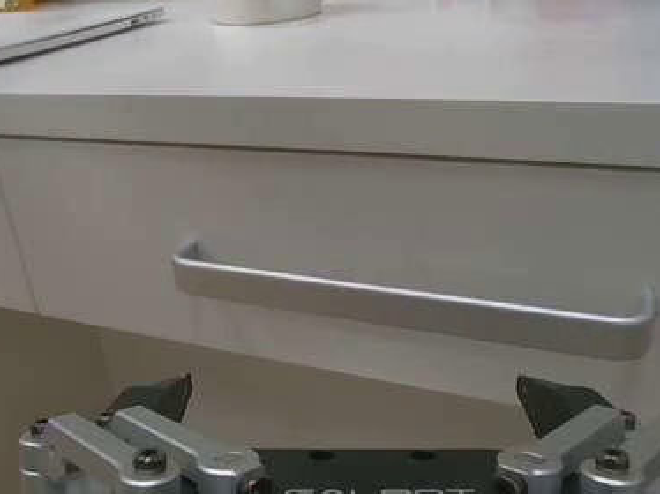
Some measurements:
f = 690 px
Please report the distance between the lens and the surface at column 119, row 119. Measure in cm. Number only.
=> 34.2
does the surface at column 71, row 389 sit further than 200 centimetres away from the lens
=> No.
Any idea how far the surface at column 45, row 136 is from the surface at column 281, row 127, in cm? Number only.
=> 14.6
